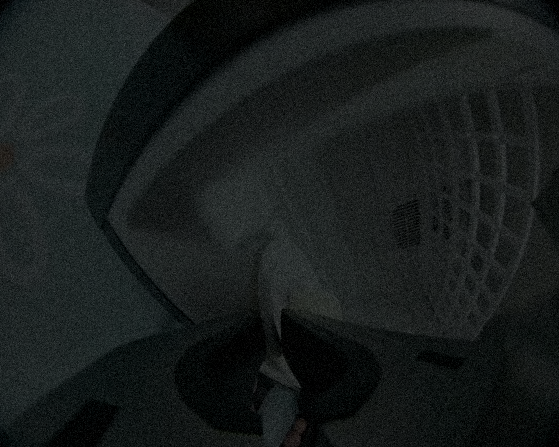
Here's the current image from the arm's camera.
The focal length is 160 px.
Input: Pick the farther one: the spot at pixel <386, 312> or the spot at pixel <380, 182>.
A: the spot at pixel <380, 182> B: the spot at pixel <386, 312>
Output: B
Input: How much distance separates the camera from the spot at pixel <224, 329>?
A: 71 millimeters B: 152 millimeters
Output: A
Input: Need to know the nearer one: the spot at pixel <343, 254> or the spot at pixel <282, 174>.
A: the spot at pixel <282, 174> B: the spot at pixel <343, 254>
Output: A
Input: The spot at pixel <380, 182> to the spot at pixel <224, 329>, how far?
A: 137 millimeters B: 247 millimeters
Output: B
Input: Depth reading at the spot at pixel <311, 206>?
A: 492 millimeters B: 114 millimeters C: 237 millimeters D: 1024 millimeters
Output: C
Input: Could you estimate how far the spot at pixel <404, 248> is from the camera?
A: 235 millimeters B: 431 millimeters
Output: A
